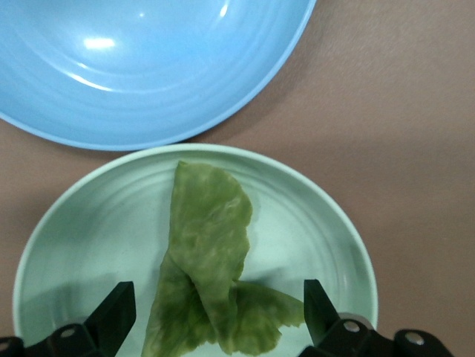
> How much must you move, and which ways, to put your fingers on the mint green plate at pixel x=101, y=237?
left 6.7cm, up 2.7cm, forward 0.1cm
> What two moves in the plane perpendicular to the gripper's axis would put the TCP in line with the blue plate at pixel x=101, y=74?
left 6.2cm, up 11.6cm
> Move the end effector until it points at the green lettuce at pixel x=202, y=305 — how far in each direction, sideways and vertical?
left 1.0cm, down 0.8cm
